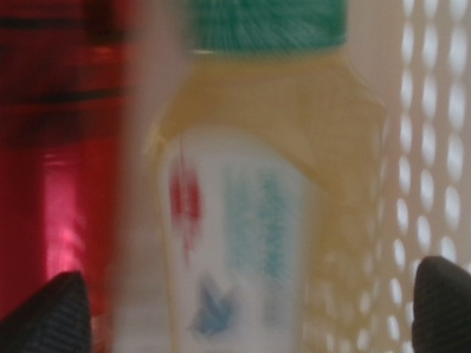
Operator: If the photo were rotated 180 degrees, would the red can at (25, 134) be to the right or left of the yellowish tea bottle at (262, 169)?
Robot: Right
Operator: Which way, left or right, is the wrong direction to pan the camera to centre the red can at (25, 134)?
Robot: Right
